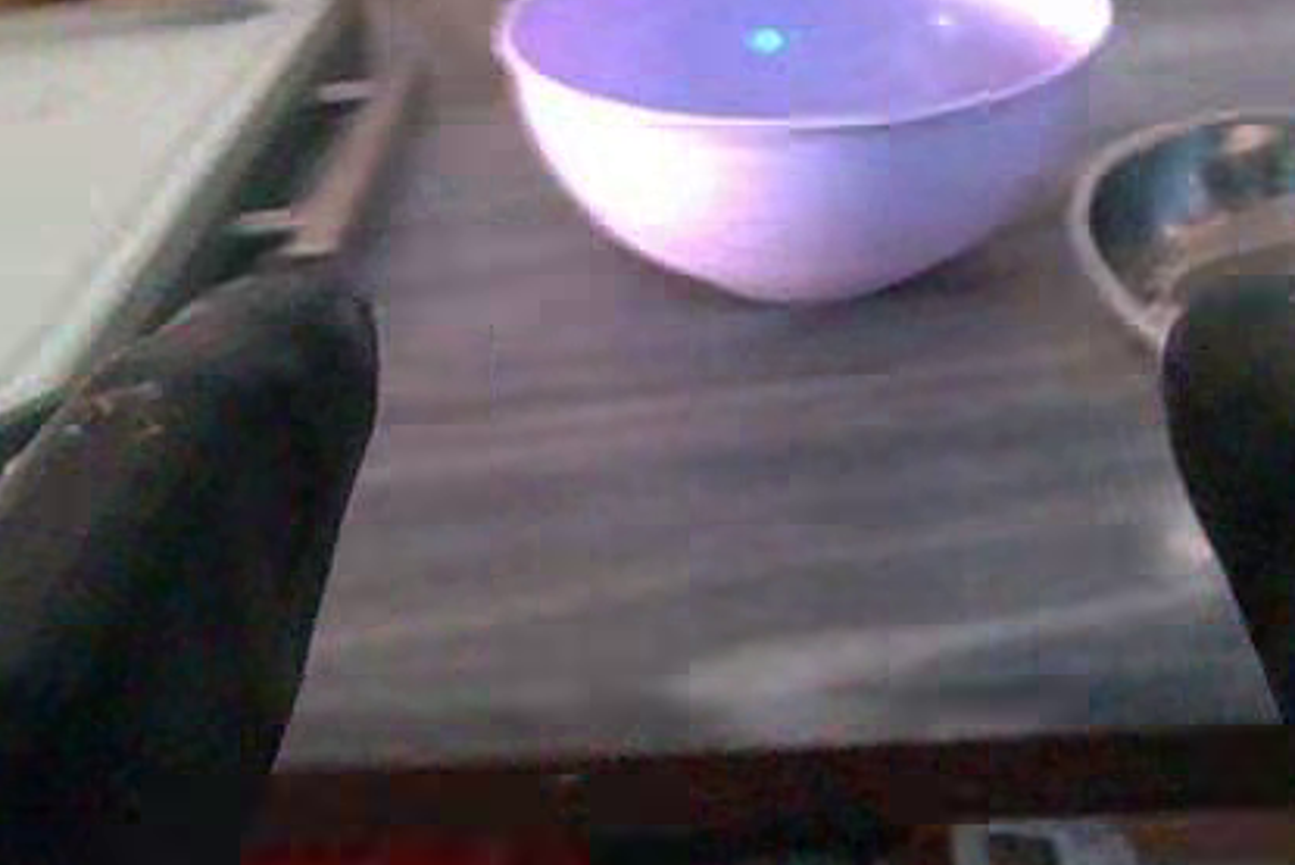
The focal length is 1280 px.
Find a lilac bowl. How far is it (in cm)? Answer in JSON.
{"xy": [713, 95], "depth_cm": 34.6}
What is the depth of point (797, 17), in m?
0.353
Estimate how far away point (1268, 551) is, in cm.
8.5
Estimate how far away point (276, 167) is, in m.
0.365
